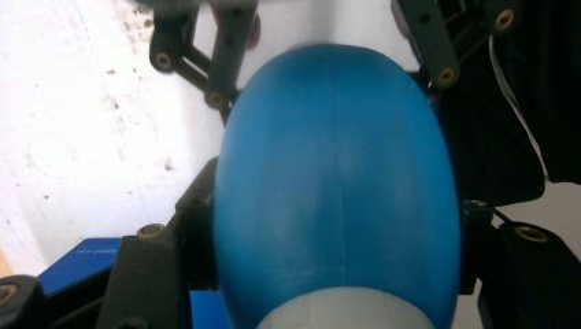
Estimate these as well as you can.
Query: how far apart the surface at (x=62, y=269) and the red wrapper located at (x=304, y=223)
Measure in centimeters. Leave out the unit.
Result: Not in view
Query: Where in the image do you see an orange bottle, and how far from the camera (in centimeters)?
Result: No orange bottle in this image
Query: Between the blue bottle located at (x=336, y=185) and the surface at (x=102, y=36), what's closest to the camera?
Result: blue bottle located at (x=336, y=185)
